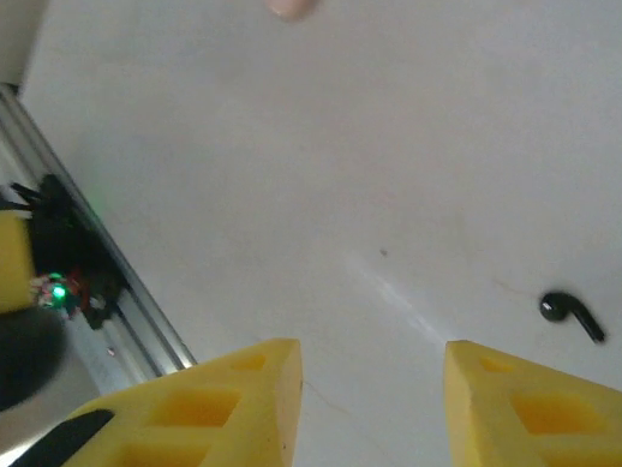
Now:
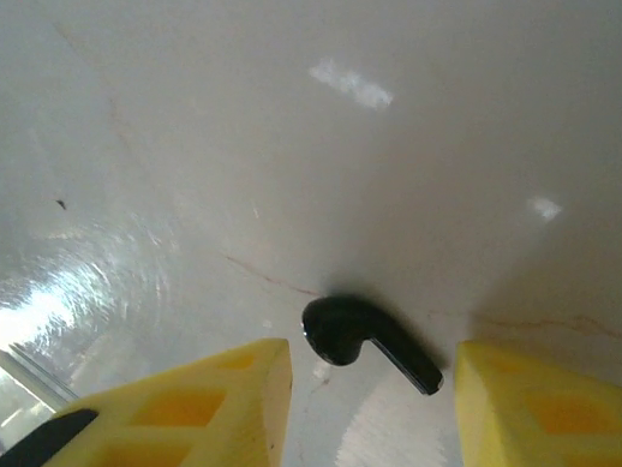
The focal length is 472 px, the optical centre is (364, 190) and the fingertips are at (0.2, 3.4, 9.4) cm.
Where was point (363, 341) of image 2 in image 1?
[569, 311]
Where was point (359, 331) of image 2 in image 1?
[568, 304]
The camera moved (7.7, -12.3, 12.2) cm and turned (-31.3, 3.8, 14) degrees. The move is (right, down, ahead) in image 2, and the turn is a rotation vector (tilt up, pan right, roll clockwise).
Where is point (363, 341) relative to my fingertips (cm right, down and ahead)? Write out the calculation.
In image 1: (569, 311)
Lens distortion: small
Without the rotation = (569, 311) rotated by (31.3, -3.8, -14) degrees = (531, -2)
Parallax in y = -2 - 341 = -343 px
Pixels from centre = -2 - 190 = -192 px
Depth = (focal length * move down - pixels from centre * move ahead) / parallax = (472 * (-12.3) - (-192) * 12.2) / (-343) = (-5805.6 - (-2342.4)) / (-343) = -3463.2 / (-343) = 10.1 cm
Right of the camera = (x - centre x) * depth / focal length = (363 - 364) * 10.1 / 472 = 0.0 cm
Down from the camera = (y - centre y) * depth / focal length = (341 - 190) * 10.1 / 472 = 3.2 cm
From the fingertips = (right, down, depth) - fingertips = (0.0, 3.2, 10.1) - (0.2, 3.4, 9.4) = (-0.2, -0.2, 0.7) cm
Is that point where the fingertips would close? maybe
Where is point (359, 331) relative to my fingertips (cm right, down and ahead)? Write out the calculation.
In image 1: (568, 304)
Lens distortion: small
Without the rotation = (568, 304) rotated by (31.3, -3.8, -14) degrees = (529, -9)
Parallax in y = -9 - 331 = -340 px
Pixels from centre = -9 - 190 = -199 px
Depth = (focal length * move down - pixels from centre * move ahead) / parallax = (472 * (-12.3) - (-199) * 12.2) / (-340) = (-5805.6 - (-2427.8)) / (-340) = -3377.8 / (-340) = 9.9 cm
Right of the camera = (x - centre x) * depth / focal length = (359 - 364) * 9.9 / 472 = -0.1 cm
Down from the camera = (y - centre y) * depth / focal length = (331 - 190) * 9.9 / 472 = 3.0 cm
From the fingertips = (right, down, depth) - fingertips = (-0.1, 3.0, 9.9) - (0.2, 3.4, 9.4) = (-0.3, -0.4, 0.5) cm
Is that point where the fingertips would close? maybe
